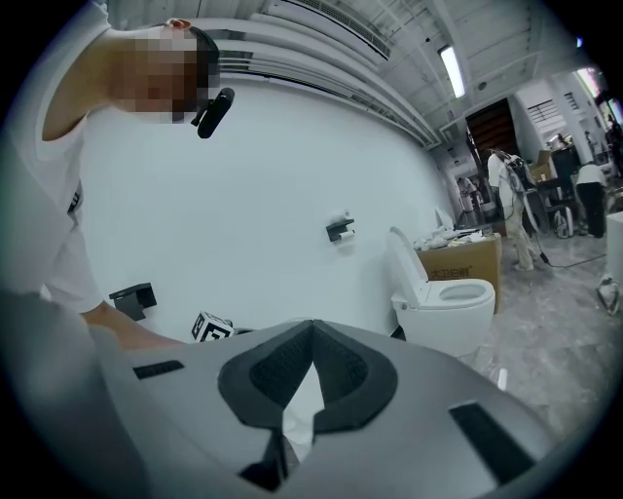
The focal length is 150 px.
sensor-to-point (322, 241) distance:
0.891 metres
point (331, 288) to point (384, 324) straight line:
0.631 metres
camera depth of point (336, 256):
0.921 metres
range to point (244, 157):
0.737 metres
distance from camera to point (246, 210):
0.706 metres
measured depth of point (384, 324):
1.054 metres
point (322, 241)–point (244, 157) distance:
0.688 metres
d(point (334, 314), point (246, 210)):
0.777 metres
